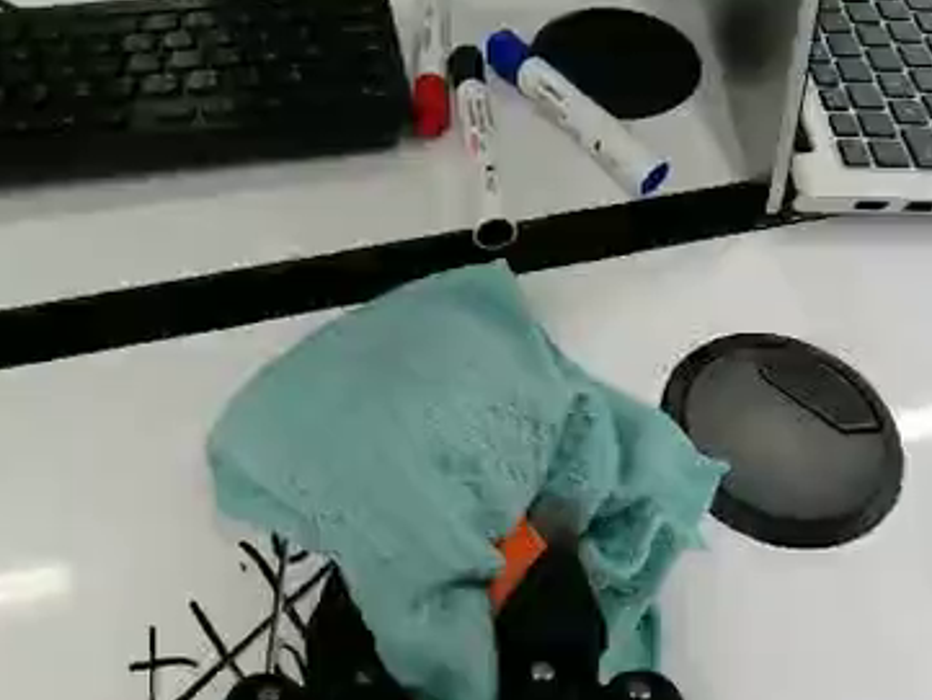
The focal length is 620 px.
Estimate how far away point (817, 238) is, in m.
0.278
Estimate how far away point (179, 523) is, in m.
0.221
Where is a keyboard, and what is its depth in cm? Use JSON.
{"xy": [920, 94], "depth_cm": 29.5}
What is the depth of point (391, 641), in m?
0.110
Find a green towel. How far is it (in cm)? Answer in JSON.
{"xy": [409, 430], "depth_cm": 11.7}
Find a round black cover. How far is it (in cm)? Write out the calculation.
Location: (770, 404)
Edge pixels: (740, 334), (840, 543)
Apparent span = √((840 − 740)² + (543 − 334)²) = 232 px
Actual span ≈ 8.9 cm
Depth = focal length × actual span ÷ apparent span = 620 × 8.9 ÷ 232 = 23.8 cm
